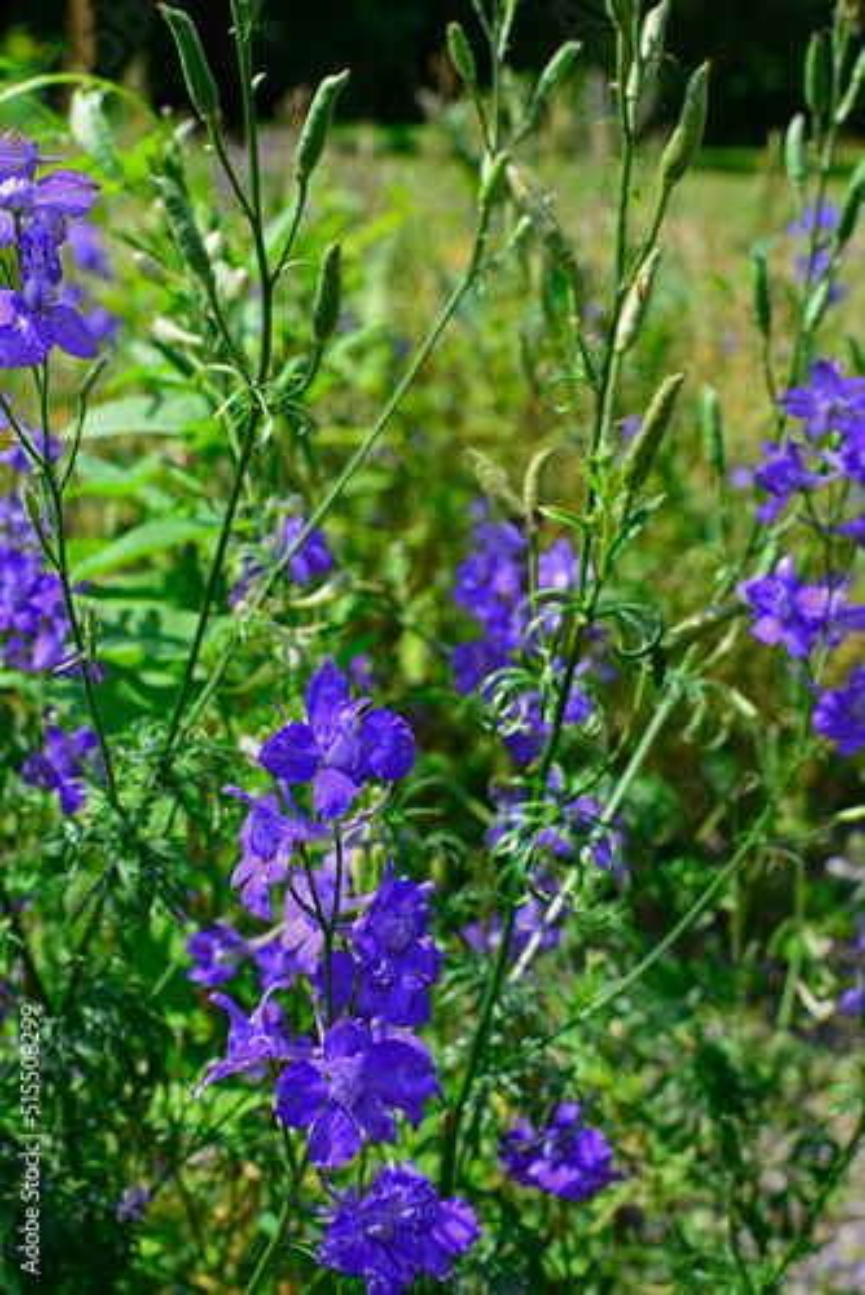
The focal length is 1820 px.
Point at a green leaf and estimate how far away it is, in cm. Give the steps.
Position in the image: (146, 542)
Edge pixels: (73, 573), (216, 519)
Size in the image = sqrt((216 - 73)^2 + (573 - 519)^2) = 153 px
Actual size ≈ 3.6 cm
Depth = focal length * actual size / size in the image = 1820 * 3.6 / 153 = 42.8 cm
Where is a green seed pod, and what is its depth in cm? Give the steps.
Position in the image: (687, 130)
Edge pixels: (669, 187), (708, 60)
Size in the image = sqrt((708 - 669)^2 + (187 - 60)^2) = 133 px
Actual size ≈ 2.4 cm
Depth = focal length * actual size / size in the image = 1820 * 2.4 / 133 = 32.8 cm
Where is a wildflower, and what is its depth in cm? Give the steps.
Position in the image: (397, 954)
Edge pixels: (392, 861), (394, 1024)
Size in the image = sqrt((394 - 392)^2 + (1024 - 861)^2) = 163 px
Actual size ≈ 2.5 cm
Depth = focal length * actual size / size in the image = 1820 * 2.5 / 163 = 27.9 cm
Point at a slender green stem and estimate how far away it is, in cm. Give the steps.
Position in the image: (348, 470)
Edge pixels: (187, 723), (483, 221)
Size in the image = sqrt((483 - 187)^2 + (723 - 221)^2) = 583 px
Actual size ≈ 11.3 cm
Depth = focal length * actual size / size in the image = 1820 * 11.3 / 583 = 35.3 cm
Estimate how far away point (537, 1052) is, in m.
0.372
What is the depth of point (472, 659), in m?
0.503
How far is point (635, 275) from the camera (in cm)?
33.4
